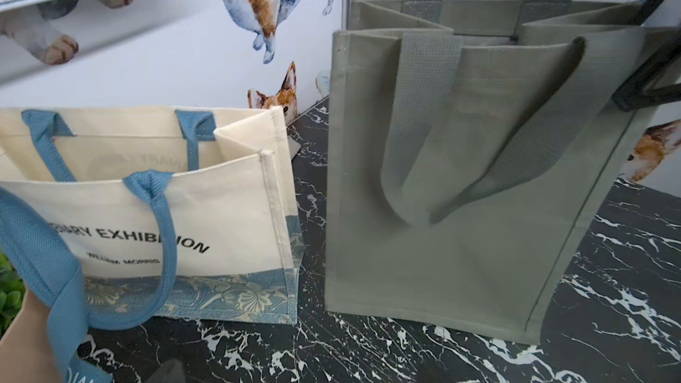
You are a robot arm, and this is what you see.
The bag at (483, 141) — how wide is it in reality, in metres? about 0.232 metres
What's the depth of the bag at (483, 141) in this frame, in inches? about 9.7 inches
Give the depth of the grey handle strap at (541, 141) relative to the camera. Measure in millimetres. about 232 millimetres
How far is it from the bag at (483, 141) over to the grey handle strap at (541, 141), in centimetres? about 3.9 centimetres
